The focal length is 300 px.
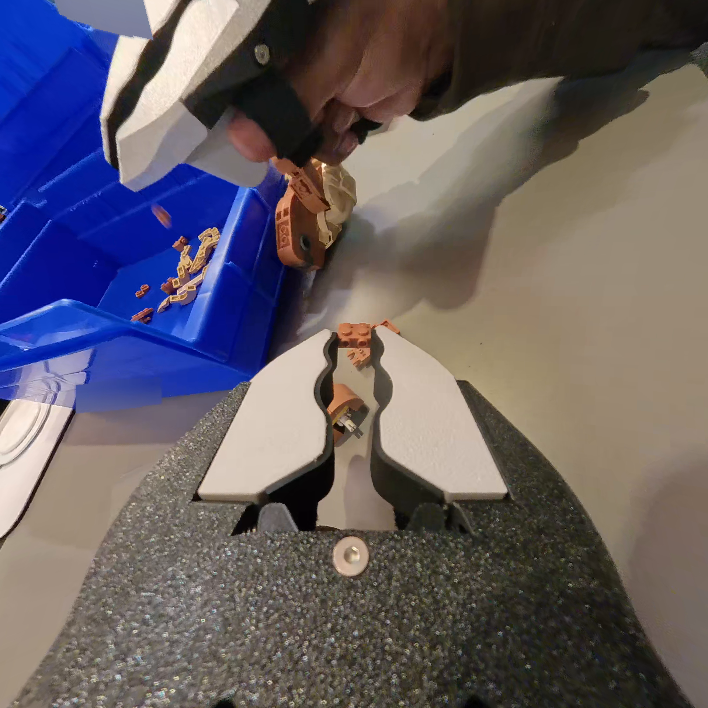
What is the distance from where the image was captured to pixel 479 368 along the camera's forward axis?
0.564ft

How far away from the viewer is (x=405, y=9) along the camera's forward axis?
0.138m

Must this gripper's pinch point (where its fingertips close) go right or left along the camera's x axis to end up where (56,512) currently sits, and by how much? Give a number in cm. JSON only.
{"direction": "left", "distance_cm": 26.8}

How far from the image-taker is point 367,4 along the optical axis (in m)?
0.130

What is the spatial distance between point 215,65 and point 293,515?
0.160m

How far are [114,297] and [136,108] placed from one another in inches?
11.91

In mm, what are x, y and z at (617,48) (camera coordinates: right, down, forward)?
(163, -190, 184)

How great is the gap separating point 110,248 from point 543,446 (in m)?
0.484

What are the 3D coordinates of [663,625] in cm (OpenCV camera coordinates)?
(10.9, 9.6, 10.5)

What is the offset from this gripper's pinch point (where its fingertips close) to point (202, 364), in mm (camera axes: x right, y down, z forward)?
(-91, 16, 35)

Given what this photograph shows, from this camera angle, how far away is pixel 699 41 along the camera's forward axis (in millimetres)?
202

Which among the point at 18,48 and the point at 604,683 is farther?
the point at 18,48

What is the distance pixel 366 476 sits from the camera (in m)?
0.171

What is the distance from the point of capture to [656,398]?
5.26 inches

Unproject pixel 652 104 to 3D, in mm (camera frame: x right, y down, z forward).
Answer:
(205, -171, 203)

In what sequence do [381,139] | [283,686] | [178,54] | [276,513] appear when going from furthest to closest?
[381,139] > [178,54] > [276,513] > [283,686]

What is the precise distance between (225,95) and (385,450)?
0.502 feet

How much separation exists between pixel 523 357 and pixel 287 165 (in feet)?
0.638

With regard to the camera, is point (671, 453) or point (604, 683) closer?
point (604, 683)

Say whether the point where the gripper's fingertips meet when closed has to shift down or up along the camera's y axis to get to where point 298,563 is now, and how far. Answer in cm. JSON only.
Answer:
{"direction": "down", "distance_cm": 4.4}

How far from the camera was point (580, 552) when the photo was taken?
0.054 meters

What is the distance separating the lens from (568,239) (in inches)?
7.29

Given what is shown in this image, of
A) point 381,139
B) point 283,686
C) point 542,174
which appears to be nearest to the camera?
point 283,686

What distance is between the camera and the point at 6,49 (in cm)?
22.4

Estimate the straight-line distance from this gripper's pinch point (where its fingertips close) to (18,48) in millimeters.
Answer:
342

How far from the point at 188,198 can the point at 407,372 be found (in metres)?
0.320

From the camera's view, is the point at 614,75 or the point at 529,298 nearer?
the point at 529,298
